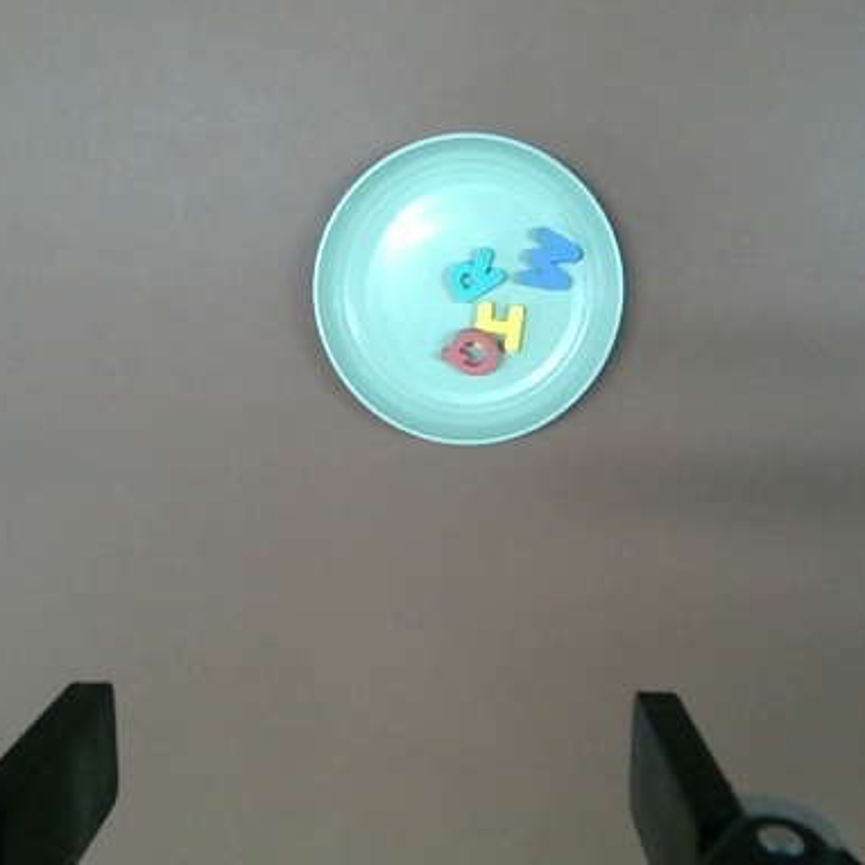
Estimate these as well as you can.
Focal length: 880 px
### How wide does the green plate @ (x=390, y=295) measure? I need it in cm. Leave out the unit.
20.0

